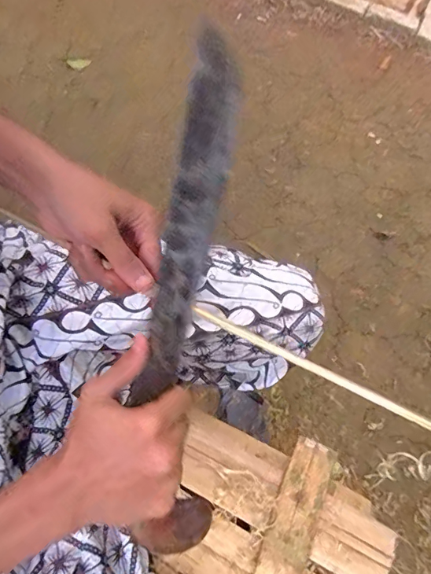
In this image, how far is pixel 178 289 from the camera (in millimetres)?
309

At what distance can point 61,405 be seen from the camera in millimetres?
461

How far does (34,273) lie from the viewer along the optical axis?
1.502 feet

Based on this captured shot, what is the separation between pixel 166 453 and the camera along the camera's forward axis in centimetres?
29.1

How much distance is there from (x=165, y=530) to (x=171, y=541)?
0.012 meters

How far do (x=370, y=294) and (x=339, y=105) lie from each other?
77.2 centimetres

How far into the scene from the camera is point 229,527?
1.530 feet

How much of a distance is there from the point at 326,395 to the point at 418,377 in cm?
24.2

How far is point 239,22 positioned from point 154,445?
190.6 centimetres

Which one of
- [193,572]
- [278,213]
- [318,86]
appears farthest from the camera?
[318,86]

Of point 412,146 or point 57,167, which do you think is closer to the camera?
point 57,167

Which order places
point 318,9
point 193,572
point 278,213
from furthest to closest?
point 318,9, point 278,213, point 193,572

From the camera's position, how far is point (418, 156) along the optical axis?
4.681 ft

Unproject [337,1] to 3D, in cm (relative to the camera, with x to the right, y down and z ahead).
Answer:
(49.6, -116.6, 179.5)

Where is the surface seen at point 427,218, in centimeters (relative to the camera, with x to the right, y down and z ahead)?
(64.0, -20.8, 133.0)

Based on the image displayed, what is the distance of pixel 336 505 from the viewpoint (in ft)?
1.551

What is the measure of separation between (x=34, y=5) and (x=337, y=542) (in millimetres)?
2134

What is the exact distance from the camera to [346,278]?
1.193 meters

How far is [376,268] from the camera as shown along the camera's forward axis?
1223 millimetres

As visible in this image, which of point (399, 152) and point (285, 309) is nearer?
point (285, 309)

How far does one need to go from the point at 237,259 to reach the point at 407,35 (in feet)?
5.586

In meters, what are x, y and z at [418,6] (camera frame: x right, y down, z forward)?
(0.852, -1.175, 1.844)

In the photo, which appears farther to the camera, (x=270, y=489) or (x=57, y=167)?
(x=270, y=489)
